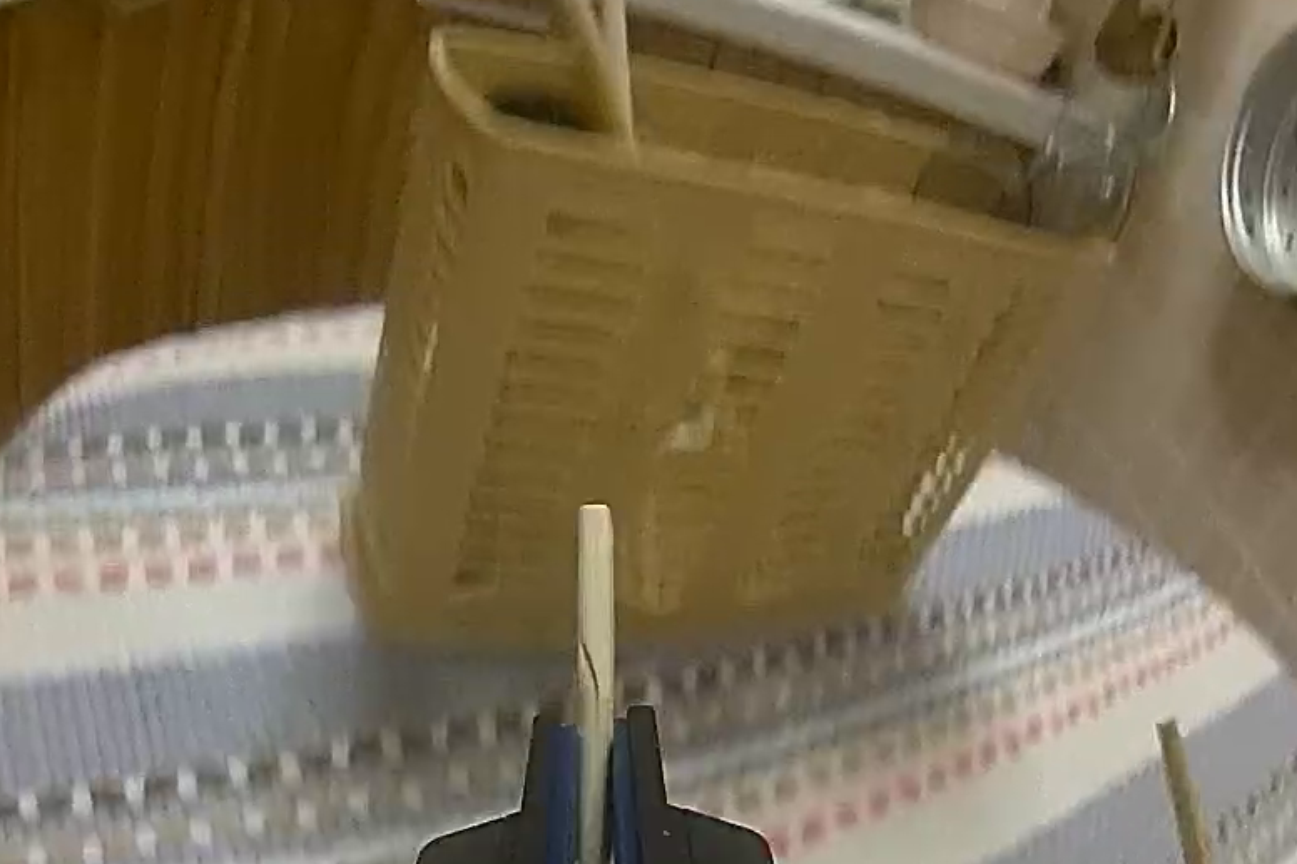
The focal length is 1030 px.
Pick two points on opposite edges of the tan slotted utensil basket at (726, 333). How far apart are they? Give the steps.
Real span: about 16.1 cm
Edges: (688, 631), (777, 87)
Span in pixels = sqrt((777 - 688)^2 + (631 - 87)^2) = 551 px
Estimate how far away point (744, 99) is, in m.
0.273
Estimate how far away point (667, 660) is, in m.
0.302
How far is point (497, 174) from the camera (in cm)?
19.3
